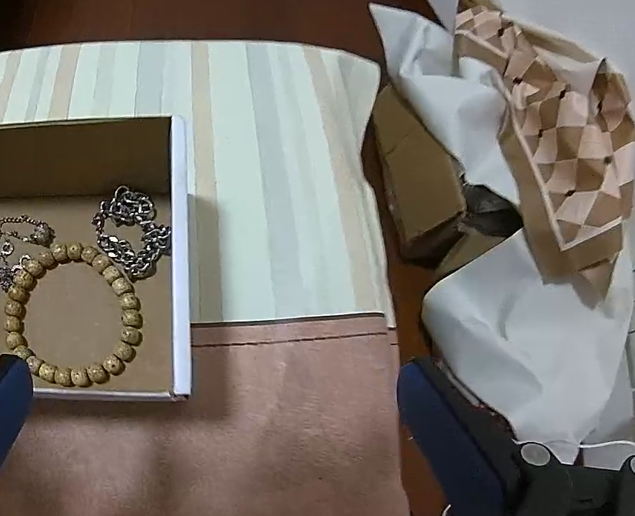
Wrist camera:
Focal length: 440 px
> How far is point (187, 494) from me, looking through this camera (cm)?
19.0
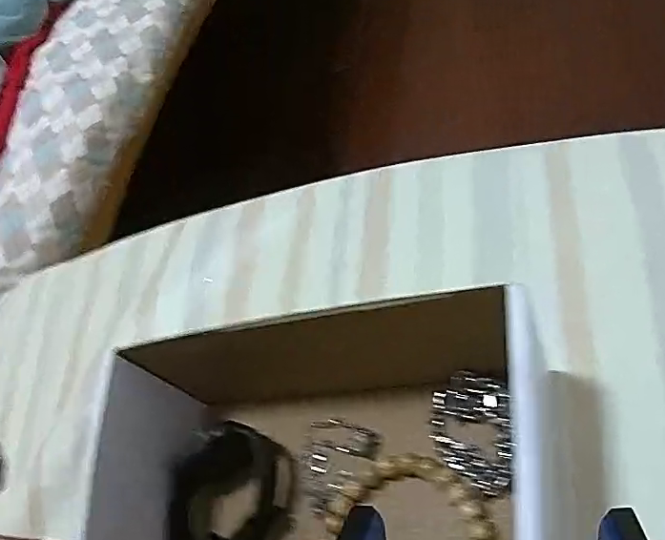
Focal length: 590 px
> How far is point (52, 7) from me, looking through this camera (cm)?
76.0
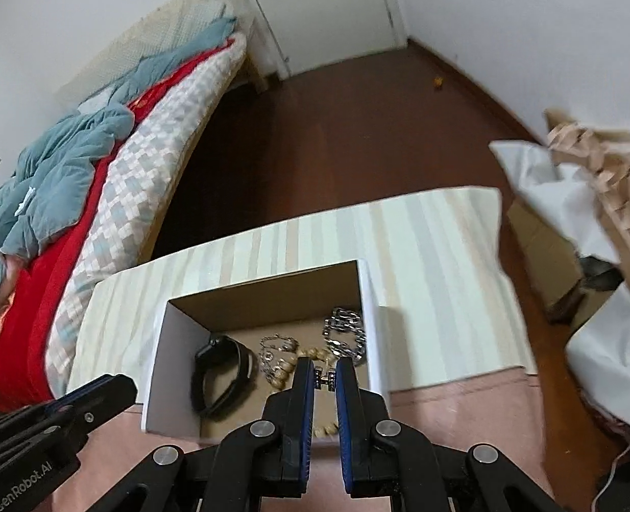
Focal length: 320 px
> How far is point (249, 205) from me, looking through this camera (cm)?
117.9
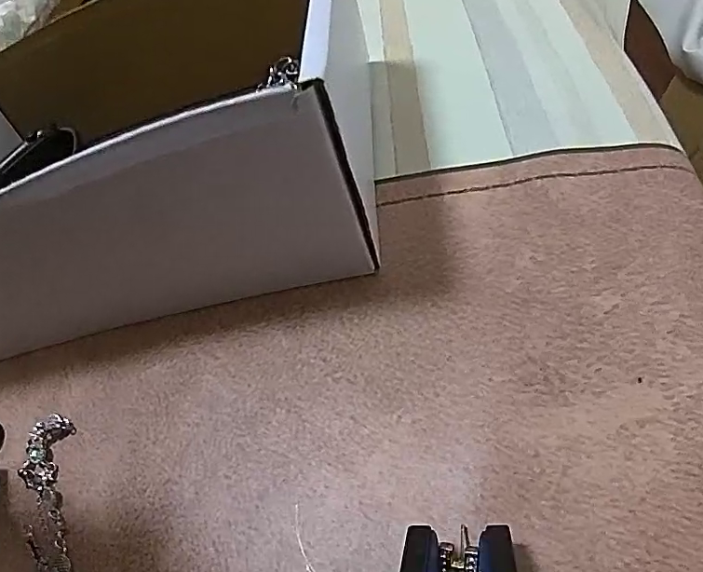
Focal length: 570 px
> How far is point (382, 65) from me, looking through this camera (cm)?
23.5
